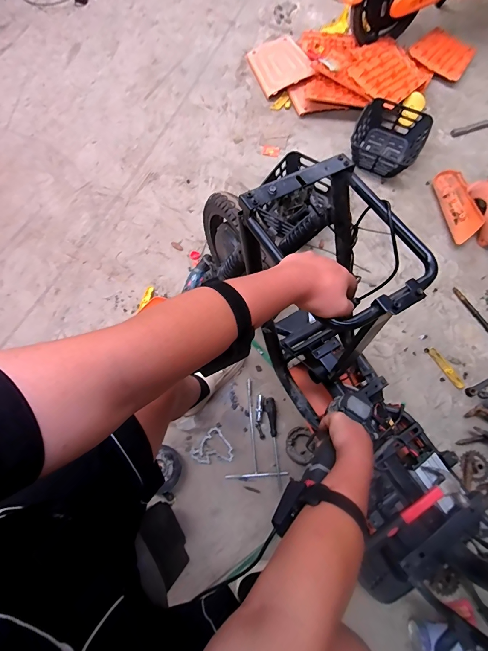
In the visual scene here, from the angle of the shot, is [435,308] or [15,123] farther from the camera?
[15,123]

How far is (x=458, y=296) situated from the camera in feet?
3.945

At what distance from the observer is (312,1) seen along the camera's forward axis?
195.9 centimetres

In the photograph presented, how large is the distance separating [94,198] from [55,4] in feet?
5.064

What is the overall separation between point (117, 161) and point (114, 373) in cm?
147.3

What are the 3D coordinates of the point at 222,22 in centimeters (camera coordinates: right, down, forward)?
(-12.8, -176.9, 183.1)

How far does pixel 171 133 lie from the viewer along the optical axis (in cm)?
147.9

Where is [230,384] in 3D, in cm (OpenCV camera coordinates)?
(-4.6, 19.7, 104.5)

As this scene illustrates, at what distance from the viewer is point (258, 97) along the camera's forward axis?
5.247ft

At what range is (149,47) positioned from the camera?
1.737 meters

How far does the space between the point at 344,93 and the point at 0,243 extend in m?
1.660

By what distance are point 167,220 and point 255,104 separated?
831 millimetres

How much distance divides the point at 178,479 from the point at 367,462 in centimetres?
64.8

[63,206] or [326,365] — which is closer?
[326,365]

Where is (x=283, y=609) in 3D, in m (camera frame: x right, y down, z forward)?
(0.034, 0.247, 0.272)

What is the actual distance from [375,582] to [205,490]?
0.486 m

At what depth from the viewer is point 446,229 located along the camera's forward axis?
1.334m

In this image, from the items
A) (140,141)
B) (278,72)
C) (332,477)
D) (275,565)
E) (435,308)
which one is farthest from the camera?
(278,72)

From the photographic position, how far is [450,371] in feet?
3.567

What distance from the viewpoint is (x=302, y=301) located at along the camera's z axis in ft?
1.314

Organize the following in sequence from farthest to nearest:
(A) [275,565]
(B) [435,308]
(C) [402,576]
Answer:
1. (B) [435,308]
2. (C) [402,576]
3. (A) [275,565]

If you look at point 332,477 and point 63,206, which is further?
point 63,206

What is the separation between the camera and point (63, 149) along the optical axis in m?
1.421
